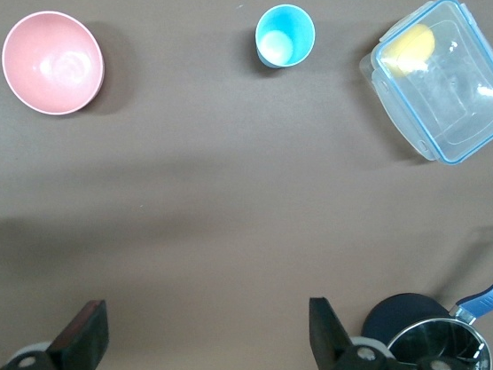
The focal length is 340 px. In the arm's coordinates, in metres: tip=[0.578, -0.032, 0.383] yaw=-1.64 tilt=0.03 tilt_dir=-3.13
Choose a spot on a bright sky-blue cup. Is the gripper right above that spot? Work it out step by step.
Bright sky-blue cup: at (285, 29)
Where the gripper would land: (222, 179)
Gap right in the image ≈ 0.096 m
Gap up in the image ≈ 0.224 m
Image right, in the arm's axes = (cos(yaw), sin(yaw)) = (cos(-1.64), sin(-1.64)) = (-0.069, -0.998)
Image up, in the arm's axes = (-sin(yaw), cos(yaw)) = (0.998, -0.069)
Move = gap right × image right + gap up × image up = 0.096 × (-0.069, -0.998) + 0.224 × (0.998, -0.069) = (0.217, -0.111) m
New position = tip + move = (0.578, -0.032) + (0.217, -0.111) = (0.795, -0.143) m
Distance to move = √(0.217² + (-0.111)²) = 0.244 m
Lined up (within 0.02 m)? 0.244 ≥ 0.02, so no
